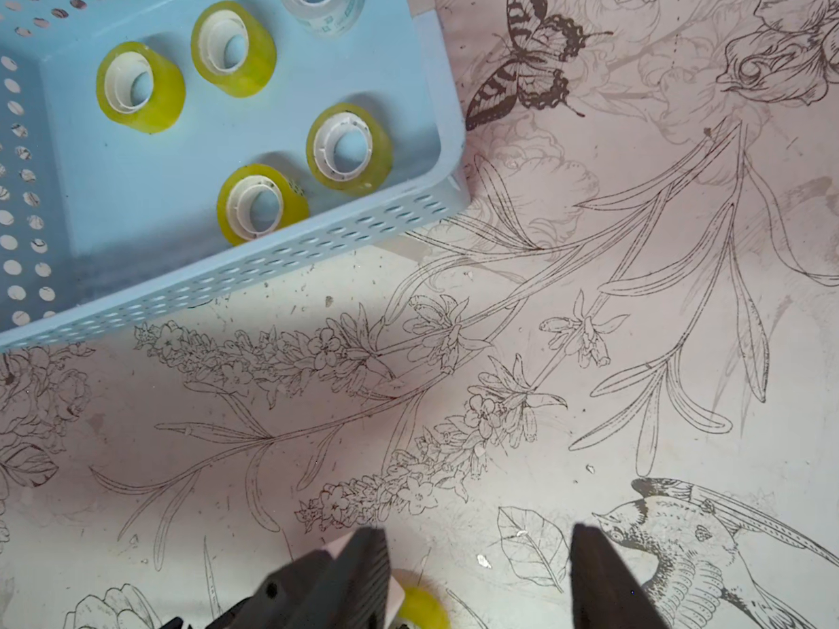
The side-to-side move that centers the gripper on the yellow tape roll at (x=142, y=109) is 211 millimeters to the left.
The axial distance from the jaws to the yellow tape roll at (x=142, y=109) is 239 millimeters.
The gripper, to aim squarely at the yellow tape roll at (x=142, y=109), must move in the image up.
